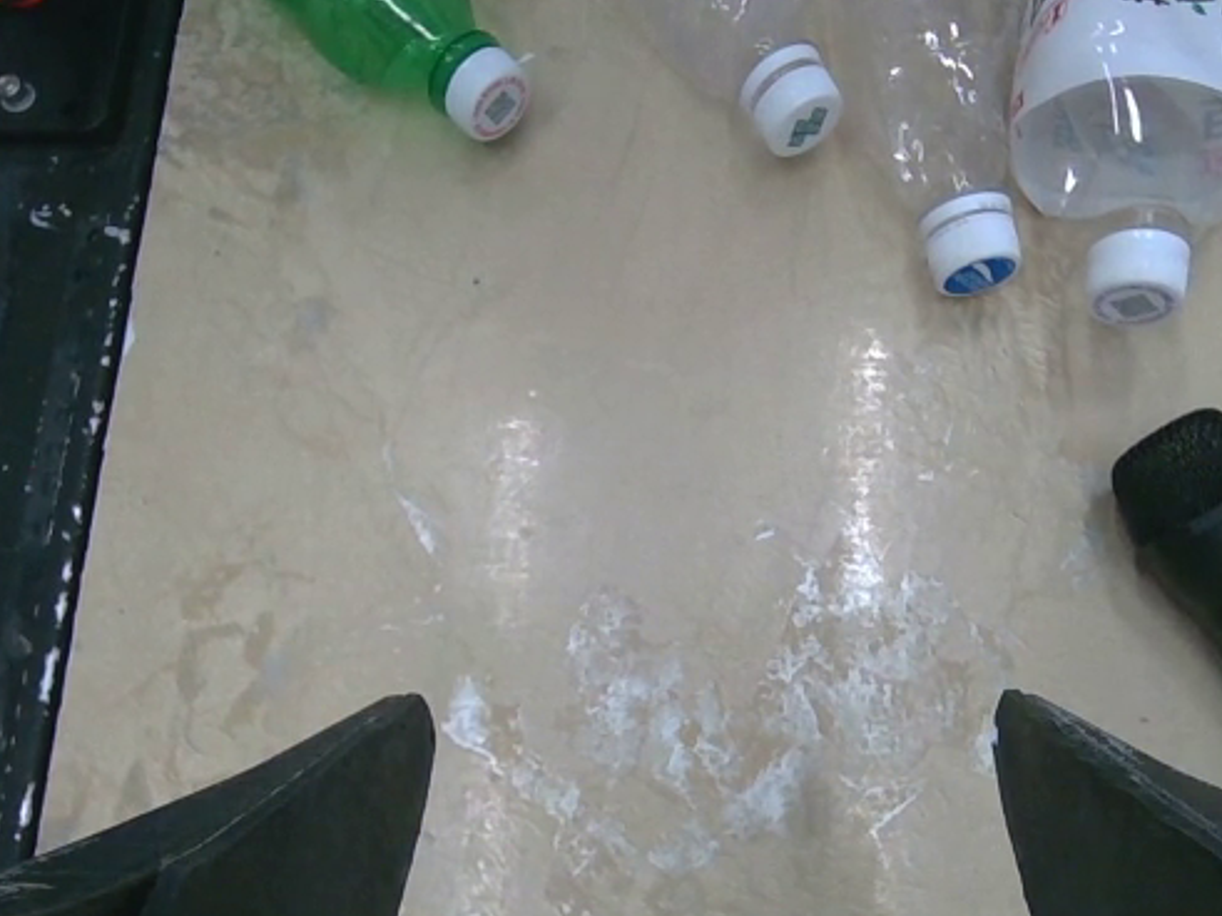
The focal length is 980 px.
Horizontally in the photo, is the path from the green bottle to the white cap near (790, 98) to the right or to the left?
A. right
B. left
A
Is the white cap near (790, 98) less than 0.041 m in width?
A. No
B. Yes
B
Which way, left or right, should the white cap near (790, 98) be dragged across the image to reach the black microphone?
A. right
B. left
A
